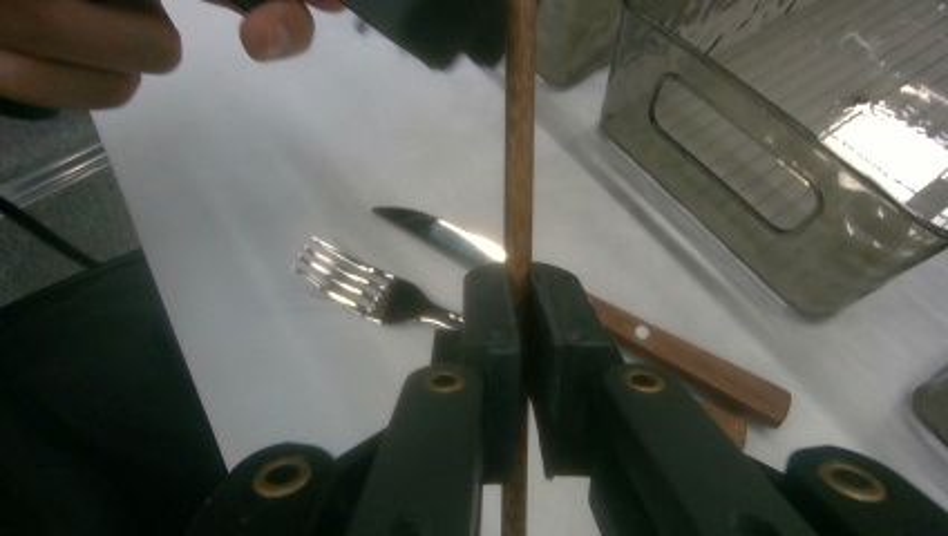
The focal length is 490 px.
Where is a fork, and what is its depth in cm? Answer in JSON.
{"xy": [385, 298], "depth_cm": 22.7}
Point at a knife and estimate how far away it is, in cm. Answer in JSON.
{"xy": [712, 374], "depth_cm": 19.6}
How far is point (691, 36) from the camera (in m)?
0.268
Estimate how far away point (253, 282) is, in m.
0.237
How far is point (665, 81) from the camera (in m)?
0.209
